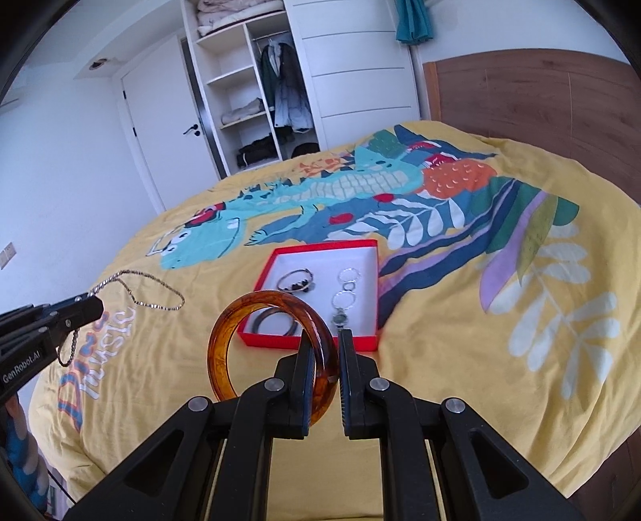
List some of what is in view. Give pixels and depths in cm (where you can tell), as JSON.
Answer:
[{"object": "box", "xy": [369, 343], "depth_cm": 30.0}, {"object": "amber bangle", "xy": [277, 299]}, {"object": "chain", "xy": [140, 289]}]

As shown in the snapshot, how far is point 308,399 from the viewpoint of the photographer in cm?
7.4

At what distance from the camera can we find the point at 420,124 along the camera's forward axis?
2.888 feet

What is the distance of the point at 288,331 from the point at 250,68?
1751 mm

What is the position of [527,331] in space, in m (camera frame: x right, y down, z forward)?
(0.270, 0.078, 0.243)

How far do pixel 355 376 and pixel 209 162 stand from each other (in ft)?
7.371

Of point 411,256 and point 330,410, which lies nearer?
point 330,410

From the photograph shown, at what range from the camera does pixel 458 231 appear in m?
0.445

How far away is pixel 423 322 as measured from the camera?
0.313 metres

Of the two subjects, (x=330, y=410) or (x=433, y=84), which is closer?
(x=330, y=410)

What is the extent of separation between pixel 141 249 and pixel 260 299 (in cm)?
104.3

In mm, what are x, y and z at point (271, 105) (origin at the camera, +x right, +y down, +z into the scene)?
(-371, -1147, 1377)

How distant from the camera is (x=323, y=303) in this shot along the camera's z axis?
398mm

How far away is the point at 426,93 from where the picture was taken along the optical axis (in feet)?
3.983

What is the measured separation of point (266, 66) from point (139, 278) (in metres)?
1.550

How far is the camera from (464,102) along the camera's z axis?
0.853 meters

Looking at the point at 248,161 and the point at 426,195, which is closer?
the point at 426,195

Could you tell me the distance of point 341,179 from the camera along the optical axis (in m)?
0.813
